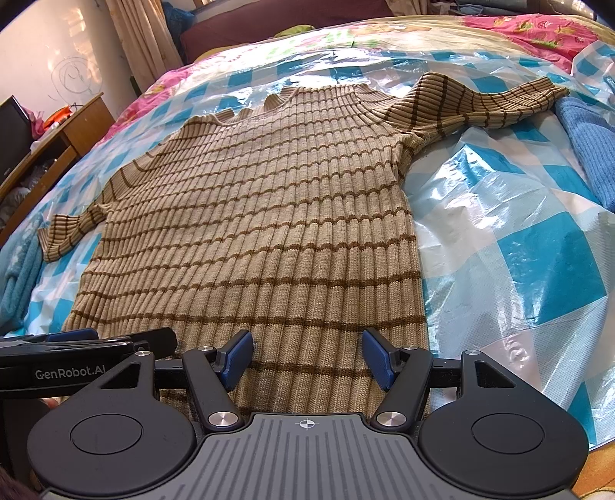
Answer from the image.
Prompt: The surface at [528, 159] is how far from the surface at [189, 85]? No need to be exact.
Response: 87 centimetres

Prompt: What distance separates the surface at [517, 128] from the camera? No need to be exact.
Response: 24 centimetres

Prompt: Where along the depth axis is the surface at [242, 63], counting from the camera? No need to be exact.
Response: 69 centimetres

